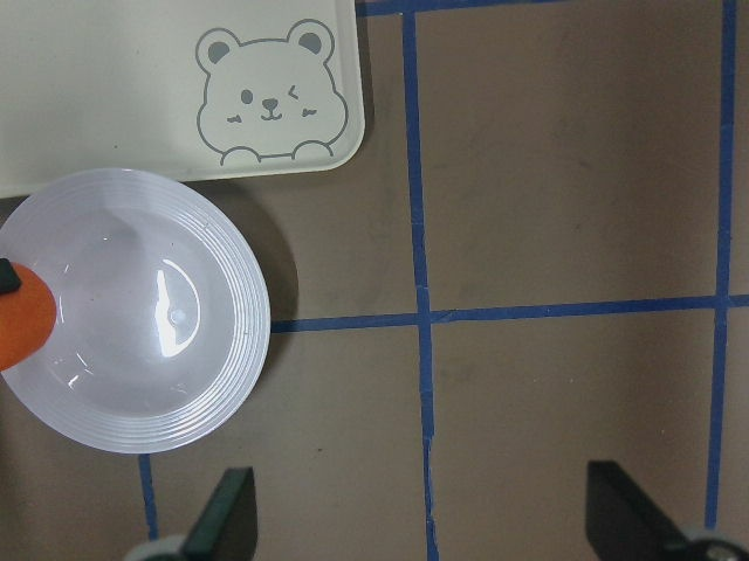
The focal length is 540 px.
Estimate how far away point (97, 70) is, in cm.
41.2
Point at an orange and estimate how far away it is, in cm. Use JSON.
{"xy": [22, 317], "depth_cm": 35.8}
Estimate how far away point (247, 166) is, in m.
0.422
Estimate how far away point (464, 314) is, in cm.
43.9
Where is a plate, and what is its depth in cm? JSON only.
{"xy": [152, 350], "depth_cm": 44.7}
